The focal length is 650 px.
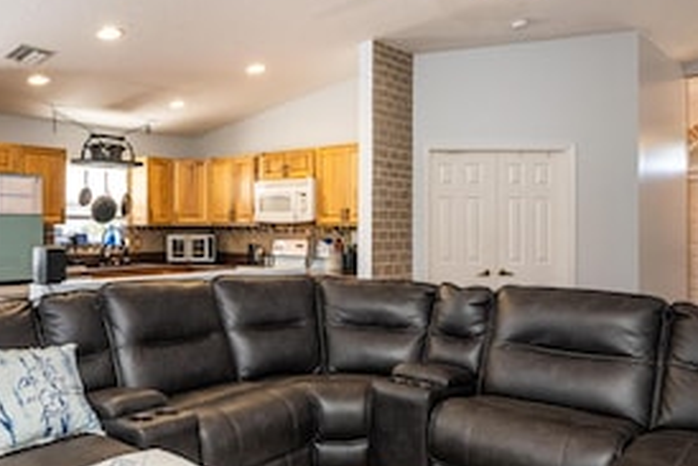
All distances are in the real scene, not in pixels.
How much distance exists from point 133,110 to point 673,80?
5.11 metres

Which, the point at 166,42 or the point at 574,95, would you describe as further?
the point at 574,95

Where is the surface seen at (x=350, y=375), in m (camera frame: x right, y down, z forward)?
(-0.04, 0.77, 3.63)

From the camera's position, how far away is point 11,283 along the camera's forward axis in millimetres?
5131

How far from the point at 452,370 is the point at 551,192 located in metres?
2.80

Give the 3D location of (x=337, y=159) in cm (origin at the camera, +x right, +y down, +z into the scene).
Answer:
(-19, -74, 648)

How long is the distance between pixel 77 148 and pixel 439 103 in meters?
3.93

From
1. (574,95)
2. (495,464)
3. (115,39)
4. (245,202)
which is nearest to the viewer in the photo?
(495,464)

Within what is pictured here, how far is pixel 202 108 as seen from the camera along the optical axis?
22.3ft

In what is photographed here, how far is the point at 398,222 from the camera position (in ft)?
18.6

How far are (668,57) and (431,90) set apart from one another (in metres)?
2.07

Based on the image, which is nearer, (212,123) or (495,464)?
(495,464)

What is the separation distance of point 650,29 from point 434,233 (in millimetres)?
2245

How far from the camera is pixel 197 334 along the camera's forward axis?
3.38 meters

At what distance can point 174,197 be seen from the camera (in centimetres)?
749

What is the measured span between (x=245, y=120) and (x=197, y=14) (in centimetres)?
334

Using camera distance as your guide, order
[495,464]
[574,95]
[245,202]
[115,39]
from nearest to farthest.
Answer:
[495,464]
[115,39]
[574,95]
[245,202]

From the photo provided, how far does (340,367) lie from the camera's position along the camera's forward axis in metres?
3.81

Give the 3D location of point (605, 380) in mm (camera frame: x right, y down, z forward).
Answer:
(1078, 650, 3190)

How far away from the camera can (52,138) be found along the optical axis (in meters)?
6.56

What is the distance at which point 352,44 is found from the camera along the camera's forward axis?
542 cm

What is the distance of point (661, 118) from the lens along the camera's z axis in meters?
6.11

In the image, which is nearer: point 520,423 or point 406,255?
point 520,423
